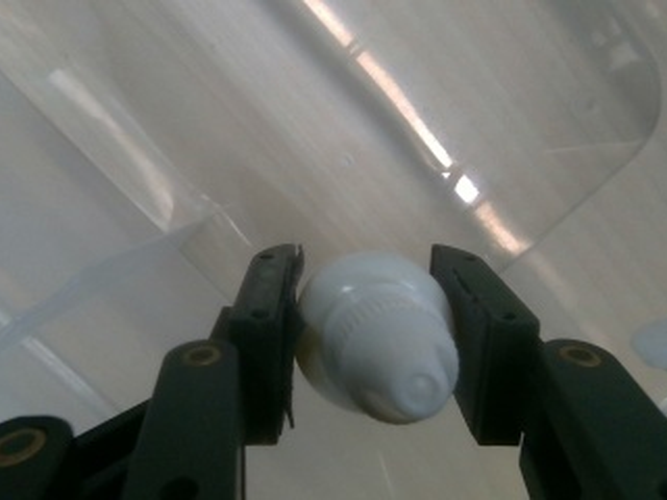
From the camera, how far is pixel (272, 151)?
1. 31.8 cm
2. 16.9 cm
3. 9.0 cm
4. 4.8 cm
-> 2.
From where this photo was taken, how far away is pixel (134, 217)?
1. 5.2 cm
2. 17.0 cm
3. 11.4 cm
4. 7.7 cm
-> 2.
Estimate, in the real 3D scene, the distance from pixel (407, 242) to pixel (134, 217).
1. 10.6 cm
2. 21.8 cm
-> 1.
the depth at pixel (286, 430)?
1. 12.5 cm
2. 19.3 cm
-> 2.
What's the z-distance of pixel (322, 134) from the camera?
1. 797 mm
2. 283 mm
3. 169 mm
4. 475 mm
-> 3.
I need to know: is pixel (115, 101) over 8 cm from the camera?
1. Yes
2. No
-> 1.
